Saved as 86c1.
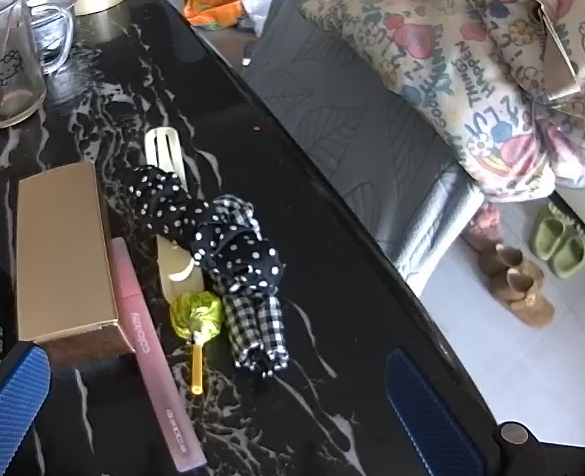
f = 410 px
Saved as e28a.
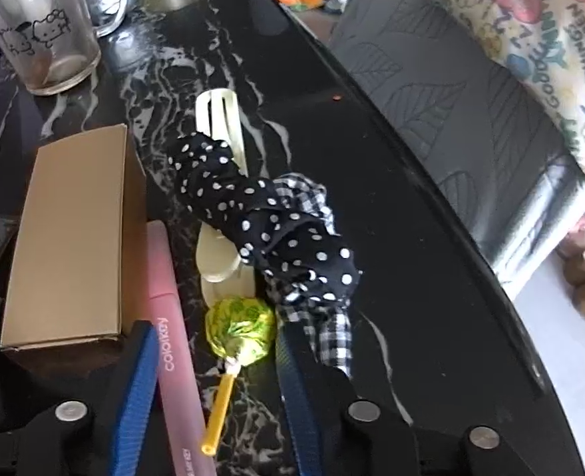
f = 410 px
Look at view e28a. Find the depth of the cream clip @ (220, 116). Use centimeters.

18.9 cm

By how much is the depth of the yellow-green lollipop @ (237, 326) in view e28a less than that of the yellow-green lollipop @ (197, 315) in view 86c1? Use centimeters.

4.4 cm

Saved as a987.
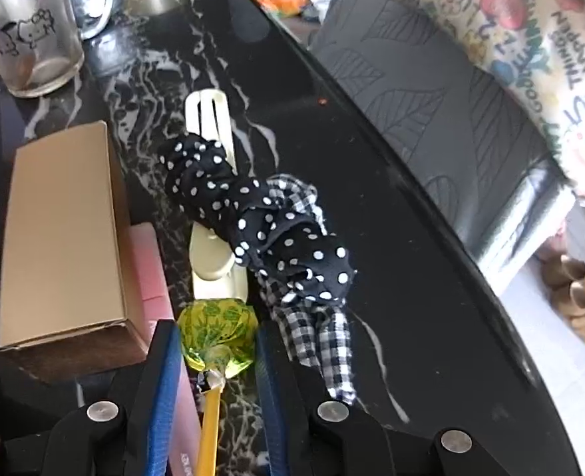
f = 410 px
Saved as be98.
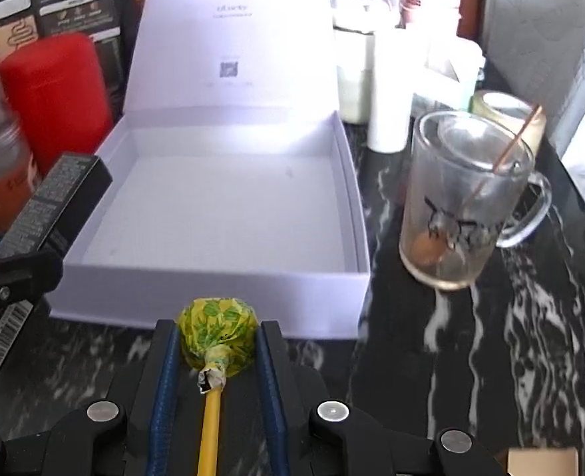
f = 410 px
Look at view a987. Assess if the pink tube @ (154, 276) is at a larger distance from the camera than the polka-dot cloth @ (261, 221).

Yep

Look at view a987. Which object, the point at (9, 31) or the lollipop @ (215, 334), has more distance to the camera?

The point at (9, 31)

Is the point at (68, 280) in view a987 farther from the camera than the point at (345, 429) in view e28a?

Yep

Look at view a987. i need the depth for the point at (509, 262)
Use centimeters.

32.7 cm

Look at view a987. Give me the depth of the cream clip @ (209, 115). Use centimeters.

18.8 cm

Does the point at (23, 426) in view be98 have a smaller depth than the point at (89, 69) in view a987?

Yep

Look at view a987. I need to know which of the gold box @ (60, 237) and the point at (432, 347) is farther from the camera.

The point at (432, 347)

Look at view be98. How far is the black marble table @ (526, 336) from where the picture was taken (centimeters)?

26.4 cm

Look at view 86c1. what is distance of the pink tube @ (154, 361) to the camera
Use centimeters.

18.0 cm

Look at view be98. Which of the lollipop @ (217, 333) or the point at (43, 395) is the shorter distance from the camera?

The lollipop @ (217, 333)

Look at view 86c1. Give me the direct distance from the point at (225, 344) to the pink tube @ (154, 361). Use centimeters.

3.9 cm

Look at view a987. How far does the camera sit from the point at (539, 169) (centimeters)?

28.0 cm

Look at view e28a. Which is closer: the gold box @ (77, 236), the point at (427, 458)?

The point at (427, 458)

